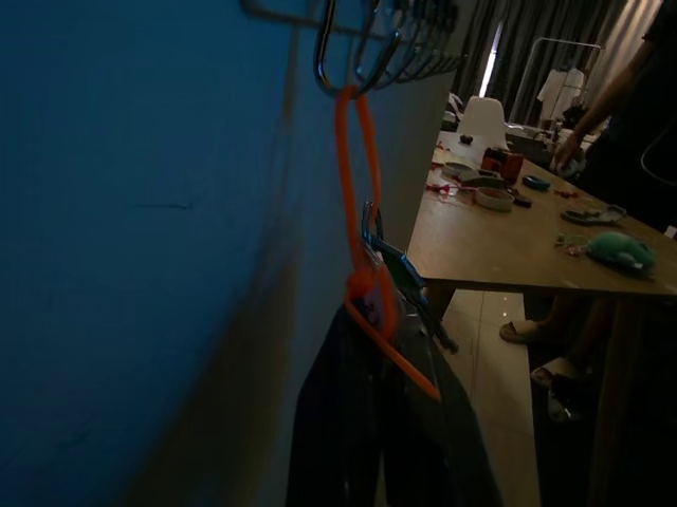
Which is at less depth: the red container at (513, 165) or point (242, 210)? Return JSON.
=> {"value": "point (242, 210)"}
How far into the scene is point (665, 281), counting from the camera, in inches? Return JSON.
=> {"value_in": 31.2}
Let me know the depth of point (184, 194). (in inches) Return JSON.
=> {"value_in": 2.9}
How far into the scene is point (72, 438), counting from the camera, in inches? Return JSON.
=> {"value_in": 2.6}
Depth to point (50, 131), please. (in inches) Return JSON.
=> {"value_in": 2.2}
